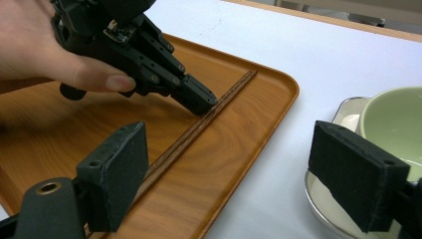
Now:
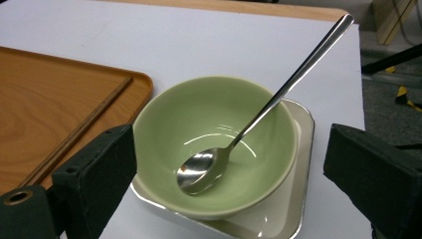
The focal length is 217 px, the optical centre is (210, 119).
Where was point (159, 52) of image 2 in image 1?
[289, 55]
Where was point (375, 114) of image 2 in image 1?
out of view
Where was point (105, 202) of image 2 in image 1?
on the gripper
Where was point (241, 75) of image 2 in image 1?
hidden
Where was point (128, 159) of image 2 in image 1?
on the gripper
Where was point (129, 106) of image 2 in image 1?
[268, 104]
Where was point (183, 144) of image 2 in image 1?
hidden
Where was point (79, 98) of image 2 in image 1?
[206, 83]
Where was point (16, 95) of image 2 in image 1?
hidden
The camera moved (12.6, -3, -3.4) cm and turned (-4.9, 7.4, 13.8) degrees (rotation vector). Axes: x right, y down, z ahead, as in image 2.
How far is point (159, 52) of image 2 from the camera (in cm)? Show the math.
Match in image 1: (289, 55)
Lens distortion: small
Without the rotation = (289, 55) rotated by (4.9, -7.4, -13.8) degrees = (241, 23)
Disparity in x = 241 - 159 = 82 px
Pixels from centre = 241 - 210 = 31 px
Depth = (focal length * move right - pixels from centre * move ahead) / disparity = (217 * 12.6 - 31 * (-3.4)) / 82 = (2734.2 - (-105.4)) / 82 = 2839.6 / 82 = 34.6 cm
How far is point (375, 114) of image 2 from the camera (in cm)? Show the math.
Match in image 1: out of view, so can't triangulate
Estimated depth ~ 98.7 cm
